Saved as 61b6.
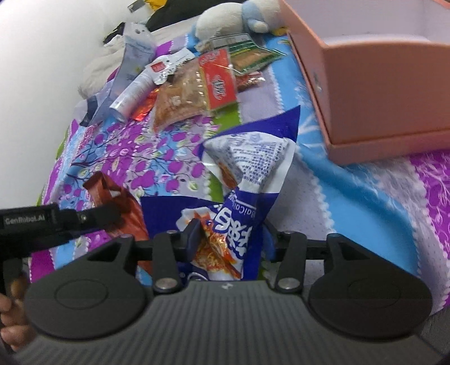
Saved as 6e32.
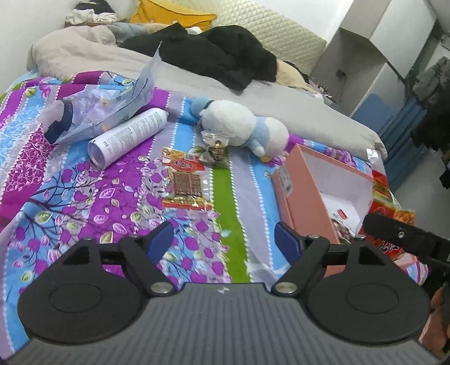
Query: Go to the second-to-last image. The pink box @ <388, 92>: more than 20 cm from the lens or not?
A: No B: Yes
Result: A
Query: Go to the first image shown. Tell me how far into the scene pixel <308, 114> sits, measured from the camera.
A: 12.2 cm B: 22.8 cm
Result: B
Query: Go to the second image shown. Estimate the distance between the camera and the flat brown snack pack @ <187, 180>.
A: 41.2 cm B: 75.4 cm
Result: A
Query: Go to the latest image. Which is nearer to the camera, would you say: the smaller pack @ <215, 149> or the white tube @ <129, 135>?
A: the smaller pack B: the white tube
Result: B
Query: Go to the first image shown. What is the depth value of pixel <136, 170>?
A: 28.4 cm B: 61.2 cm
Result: A
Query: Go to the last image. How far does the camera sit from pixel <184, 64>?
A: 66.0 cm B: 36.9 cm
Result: A
